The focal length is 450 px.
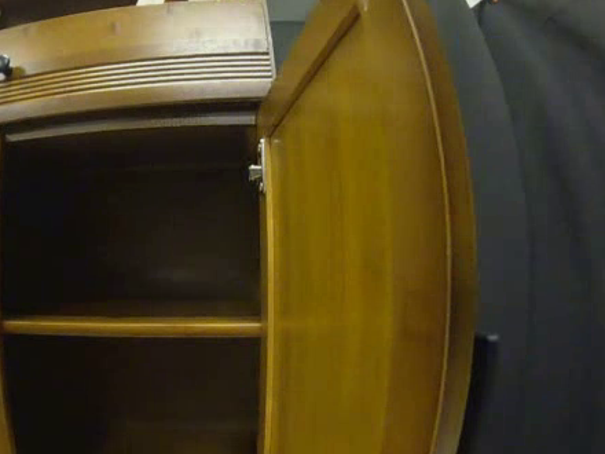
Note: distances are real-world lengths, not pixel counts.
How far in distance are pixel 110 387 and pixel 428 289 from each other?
772 millimetres

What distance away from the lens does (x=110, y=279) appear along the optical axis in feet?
2.38

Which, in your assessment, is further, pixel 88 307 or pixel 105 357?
pixel 105 357

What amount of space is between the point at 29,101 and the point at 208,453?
2.065 ft

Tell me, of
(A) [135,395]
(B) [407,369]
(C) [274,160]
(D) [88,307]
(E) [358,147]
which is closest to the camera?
(B) [407,369]

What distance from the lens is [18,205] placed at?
42.9 cm

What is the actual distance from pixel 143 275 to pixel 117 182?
0.665 ft

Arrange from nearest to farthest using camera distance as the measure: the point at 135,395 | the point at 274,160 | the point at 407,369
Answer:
the point at 407,369 < the point at 274,160 < the point at 135,395

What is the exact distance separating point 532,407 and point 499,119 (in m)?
0.77

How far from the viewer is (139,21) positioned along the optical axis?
0.41 metres

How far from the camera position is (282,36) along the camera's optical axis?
0.95 m

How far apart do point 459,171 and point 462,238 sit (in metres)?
0.02

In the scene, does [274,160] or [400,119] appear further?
[274,160]

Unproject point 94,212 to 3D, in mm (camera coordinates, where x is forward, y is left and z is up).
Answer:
(737, 375, 37)

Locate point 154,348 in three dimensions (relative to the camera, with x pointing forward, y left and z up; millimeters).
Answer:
(738, 264, -252)

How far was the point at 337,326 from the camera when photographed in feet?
0.70

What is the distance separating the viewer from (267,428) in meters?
0.36

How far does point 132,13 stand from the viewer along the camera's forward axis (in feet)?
1.34

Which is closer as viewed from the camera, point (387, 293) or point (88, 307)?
point (387, 293)

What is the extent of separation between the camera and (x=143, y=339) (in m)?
0.74

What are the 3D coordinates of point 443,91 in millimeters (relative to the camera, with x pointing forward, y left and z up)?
(131, -47, 49)

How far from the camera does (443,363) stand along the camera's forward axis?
123 mm

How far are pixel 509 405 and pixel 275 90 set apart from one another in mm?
960
